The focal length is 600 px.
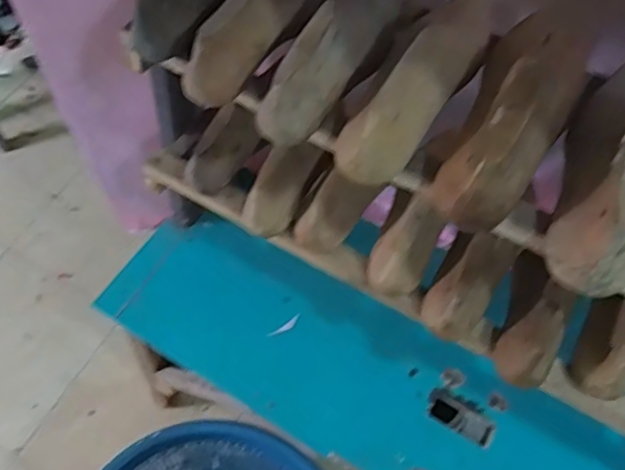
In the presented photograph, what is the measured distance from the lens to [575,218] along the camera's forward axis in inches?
17.13

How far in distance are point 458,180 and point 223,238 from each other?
0.578 meters

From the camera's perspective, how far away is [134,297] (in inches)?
36.24

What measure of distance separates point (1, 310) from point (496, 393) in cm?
131.3

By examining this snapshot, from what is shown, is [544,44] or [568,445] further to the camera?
[568,445]

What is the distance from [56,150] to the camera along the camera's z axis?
1.786 meters

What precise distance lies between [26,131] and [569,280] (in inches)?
71.97

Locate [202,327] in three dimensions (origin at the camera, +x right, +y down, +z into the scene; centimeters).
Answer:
(-17.0, 14.1, 91.3)

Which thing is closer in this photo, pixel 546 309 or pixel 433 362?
pixel 546 309

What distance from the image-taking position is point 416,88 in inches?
17.76

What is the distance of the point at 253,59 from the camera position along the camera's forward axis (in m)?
0.516

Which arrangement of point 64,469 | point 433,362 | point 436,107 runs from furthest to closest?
point 64,469 → point 433,362 → point 436,107

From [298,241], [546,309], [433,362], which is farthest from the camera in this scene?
[433,362]

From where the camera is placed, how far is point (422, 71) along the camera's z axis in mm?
454

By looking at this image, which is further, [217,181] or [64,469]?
[64,469]

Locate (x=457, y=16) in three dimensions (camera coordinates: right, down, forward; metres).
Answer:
(0.124, -0.187, 0.510)

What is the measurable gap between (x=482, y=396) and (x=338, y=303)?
239mm

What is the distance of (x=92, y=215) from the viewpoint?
66.58 inches

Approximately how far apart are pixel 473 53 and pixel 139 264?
0.623 meters

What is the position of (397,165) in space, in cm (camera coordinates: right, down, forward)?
(6.7, -5.5, 47.4)

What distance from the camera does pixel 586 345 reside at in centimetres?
60.4

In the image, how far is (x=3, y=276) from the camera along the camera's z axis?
5.300ft

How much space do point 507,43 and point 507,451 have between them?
55.3cm
